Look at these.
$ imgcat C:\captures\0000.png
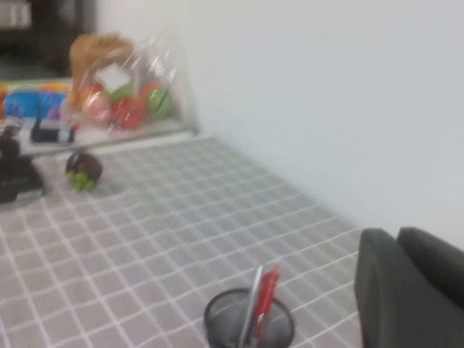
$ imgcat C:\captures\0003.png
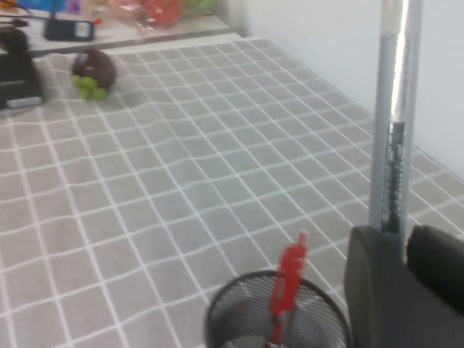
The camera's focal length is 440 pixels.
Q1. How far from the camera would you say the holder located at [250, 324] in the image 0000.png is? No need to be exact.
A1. about 44 cm

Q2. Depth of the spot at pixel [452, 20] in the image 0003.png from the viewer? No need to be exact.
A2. about 53 cm

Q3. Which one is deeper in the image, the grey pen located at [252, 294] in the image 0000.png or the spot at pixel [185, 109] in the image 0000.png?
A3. the spot at pixel [185, 109] in the image 0000.png

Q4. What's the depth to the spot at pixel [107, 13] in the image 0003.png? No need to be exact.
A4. about 92 cm

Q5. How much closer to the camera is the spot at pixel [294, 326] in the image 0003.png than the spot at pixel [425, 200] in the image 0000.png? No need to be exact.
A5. 40 cm

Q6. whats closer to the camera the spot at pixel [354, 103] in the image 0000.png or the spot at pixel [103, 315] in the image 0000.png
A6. the spot at pixel [103, 315] in the image 0000.png

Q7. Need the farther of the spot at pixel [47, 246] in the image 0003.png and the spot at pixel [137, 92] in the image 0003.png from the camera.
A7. the spot at pixel [137, 92] in the image 0003.png

